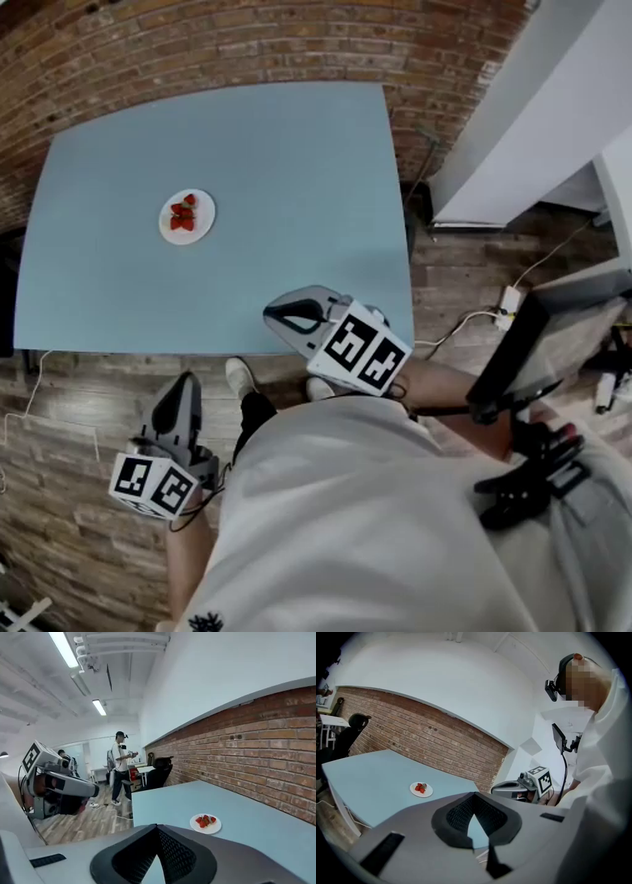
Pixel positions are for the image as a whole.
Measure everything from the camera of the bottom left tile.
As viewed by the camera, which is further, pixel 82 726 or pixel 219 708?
pixel 82 726

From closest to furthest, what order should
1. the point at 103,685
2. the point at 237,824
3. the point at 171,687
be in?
1. the point at 237,824
2. the point at 171,687
3. the point at 103,685

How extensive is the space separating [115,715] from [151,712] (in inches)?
107.10

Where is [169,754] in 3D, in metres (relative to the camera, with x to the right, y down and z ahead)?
(0.232, -0.064, 2.062)

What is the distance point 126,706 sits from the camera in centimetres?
382.6

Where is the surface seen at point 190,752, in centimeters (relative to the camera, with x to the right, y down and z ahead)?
(43.2, -8.2, 133.8)

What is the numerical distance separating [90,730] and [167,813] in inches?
196.51

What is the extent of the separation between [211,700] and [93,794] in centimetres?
93.6

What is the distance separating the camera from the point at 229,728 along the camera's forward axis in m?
0.748

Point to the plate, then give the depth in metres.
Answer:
[205, 821], 0.406 metres

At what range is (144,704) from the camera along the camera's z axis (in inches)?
128.62

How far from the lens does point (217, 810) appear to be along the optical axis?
20.59 inches

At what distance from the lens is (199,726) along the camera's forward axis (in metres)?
1.111

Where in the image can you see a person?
(119, 769)

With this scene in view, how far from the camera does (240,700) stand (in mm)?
536

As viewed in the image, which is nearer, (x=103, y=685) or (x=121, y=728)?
(x=103, y=685)

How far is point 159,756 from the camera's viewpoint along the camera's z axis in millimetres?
2792

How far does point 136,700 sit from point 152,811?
151.31 inches

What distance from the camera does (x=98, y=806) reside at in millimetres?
2121
